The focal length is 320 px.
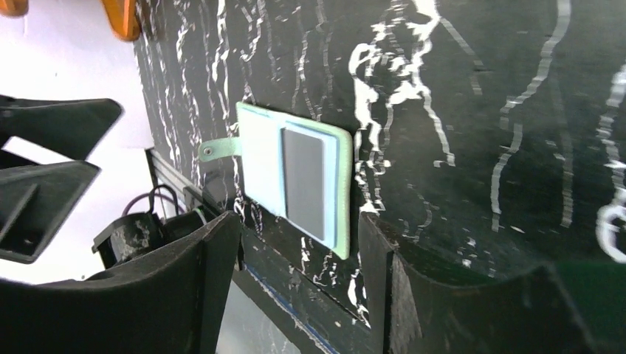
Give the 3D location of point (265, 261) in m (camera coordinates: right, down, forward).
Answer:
(-0.060, 0.101, 0.398)

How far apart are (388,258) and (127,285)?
0.06m

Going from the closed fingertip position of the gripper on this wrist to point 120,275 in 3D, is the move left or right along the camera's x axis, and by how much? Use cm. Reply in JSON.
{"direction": "left", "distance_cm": 3.6}

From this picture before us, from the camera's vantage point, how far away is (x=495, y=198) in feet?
0.51

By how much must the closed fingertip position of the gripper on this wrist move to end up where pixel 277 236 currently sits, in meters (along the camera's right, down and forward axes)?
(-0.032, 0.043, 0.199)

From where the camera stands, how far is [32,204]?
20.7 cm

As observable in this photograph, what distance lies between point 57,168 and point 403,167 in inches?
8.41

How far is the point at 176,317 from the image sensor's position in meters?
0.08

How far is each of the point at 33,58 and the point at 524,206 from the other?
71.9cm

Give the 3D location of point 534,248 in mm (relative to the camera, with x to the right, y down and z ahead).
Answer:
(103, 32, 148)

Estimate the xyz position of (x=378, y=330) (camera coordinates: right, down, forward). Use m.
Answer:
(0.021, 0.048, 0.102)

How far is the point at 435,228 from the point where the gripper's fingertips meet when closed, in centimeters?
8.9

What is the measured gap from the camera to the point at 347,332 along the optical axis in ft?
0.97

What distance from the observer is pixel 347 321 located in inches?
11.46

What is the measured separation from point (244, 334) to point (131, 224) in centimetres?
26.8

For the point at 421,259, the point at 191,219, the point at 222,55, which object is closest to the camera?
the point at 421,259

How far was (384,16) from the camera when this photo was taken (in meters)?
0.17

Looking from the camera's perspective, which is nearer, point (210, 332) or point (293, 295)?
point (210, 332)

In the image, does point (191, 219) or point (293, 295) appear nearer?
point (293, 295)

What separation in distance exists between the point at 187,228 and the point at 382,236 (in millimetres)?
419

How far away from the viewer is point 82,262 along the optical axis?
0.68m

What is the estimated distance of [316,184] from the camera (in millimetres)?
250

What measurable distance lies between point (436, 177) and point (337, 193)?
0.08m

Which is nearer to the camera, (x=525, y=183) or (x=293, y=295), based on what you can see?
(x=525, y=183)

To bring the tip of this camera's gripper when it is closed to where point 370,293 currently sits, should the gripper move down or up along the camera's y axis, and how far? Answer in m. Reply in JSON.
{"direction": "down", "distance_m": 0.023}

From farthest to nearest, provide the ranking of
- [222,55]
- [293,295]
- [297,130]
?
[293,295] → [222,55] → [297,130]

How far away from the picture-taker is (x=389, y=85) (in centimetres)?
18.5
